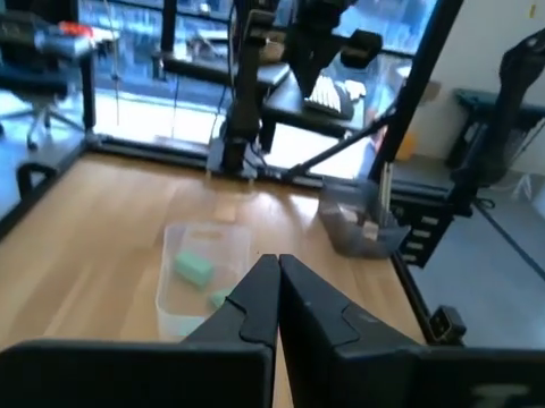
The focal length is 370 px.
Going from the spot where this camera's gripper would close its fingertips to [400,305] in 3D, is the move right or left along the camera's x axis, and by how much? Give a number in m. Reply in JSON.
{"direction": "right", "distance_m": 0.226}

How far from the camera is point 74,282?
540mm

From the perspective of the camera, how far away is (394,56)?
3253mm

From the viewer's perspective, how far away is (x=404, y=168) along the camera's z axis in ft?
11.649

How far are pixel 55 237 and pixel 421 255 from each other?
922 mm

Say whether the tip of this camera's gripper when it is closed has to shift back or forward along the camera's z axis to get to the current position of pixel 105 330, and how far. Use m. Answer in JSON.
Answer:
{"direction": "forward", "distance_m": 0.375}

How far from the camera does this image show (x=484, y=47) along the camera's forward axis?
3.304 meters

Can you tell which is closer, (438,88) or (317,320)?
(317,320)

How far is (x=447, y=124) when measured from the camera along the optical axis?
3684 millimetres

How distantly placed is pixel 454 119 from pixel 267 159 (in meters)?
3.240

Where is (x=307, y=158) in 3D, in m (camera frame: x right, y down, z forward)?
(0.095, -0.129, 1.049)

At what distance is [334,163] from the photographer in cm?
99.5

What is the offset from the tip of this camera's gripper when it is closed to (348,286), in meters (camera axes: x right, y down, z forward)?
(0.135, 0.131, 0.577)

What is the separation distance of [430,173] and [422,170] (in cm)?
7.7

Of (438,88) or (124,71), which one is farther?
(438,88)

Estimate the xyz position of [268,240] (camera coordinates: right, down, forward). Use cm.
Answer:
(-1.0, 7.5, 74.9)

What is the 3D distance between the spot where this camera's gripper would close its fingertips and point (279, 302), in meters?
0.026

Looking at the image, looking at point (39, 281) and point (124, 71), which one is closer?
point (39, 281)

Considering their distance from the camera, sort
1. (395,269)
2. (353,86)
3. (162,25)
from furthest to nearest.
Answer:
(353,86), (162,25), (395,269)

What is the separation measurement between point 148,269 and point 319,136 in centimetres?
86.9

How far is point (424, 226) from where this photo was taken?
102.6 cm

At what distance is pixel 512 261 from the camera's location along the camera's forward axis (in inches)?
105.25

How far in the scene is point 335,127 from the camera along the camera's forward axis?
1290 millimetres

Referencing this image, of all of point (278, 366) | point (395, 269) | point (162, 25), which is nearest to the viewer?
point (278, 366)

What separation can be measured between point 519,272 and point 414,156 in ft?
5.348

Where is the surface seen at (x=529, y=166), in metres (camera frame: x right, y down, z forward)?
(2.503, -0.370, 3.770)

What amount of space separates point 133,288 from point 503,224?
10.848 ft
